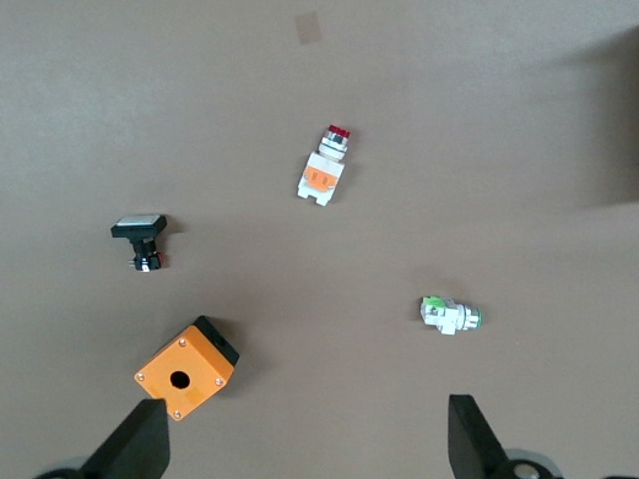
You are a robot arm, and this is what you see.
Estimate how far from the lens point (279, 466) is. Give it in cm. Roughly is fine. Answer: 61 cm
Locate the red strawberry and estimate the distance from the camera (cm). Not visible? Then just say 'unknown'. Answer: unknown
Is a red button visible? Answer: yes
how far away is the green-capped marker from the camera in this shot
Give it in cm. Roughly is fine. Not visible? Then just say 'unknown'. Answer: unknown
